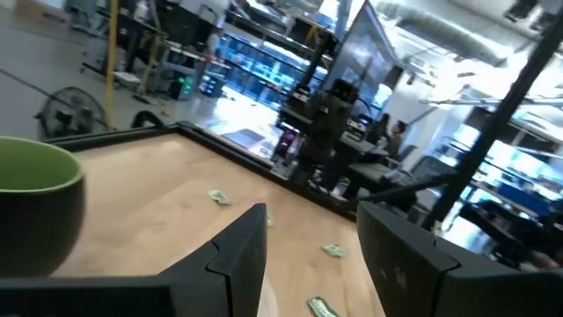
1. Tell me if the surface at (x=350, y=95) is nearer to the camera than 17 inches. (Y/N)
N
2. Say the depth of the surface at (x=101, y=89). [inches]
136.0 inches
3. Guess how far the surface at (x=312, y=256) is from the lens. [inches]
19.7 inches
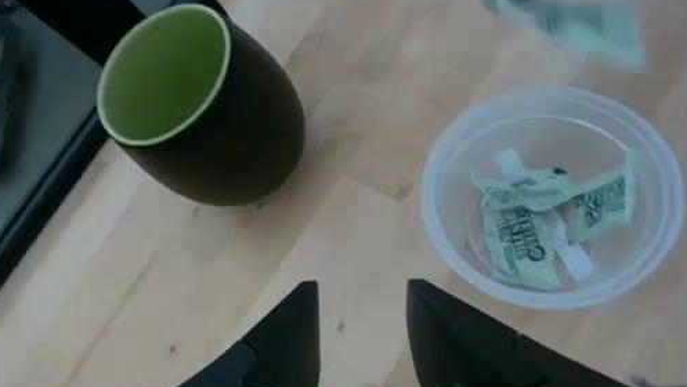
4. Tell me if the surface at (x=232, y=90) is nearer to the camera than 20 inches. (Y/N)
Y
5. Say the depth of the surface at (x=7, y=119). [inches]
74.2 inches
6. Guess how far the surface at (x=574, y=123) is from the lens. [inches]
9.0 inches
